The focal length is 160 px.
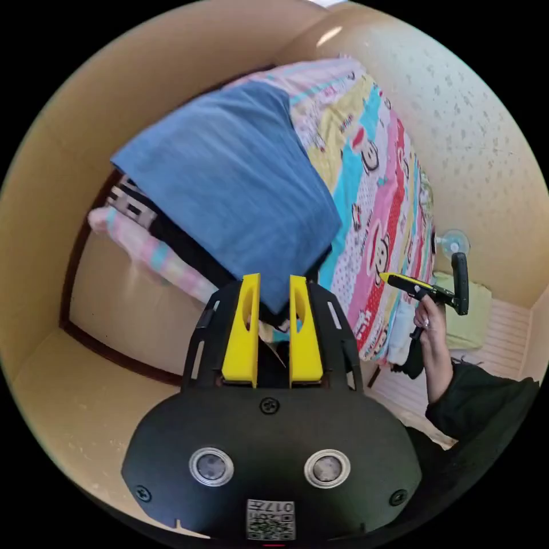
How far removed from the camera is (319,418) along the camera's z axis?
0.137 ft

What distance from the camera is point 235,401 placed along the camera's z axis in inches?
1.84

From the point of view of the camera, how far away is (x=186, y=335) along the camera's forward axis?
0.851 m

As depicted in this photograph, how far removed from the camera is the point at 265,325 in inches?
12.11

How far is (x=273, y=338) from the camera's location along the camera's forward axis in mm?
324

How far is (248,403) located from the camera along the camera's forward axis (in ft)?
0.152

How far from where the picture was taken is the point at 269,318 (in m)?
0.290

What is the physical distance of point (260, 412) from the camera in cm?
4.4
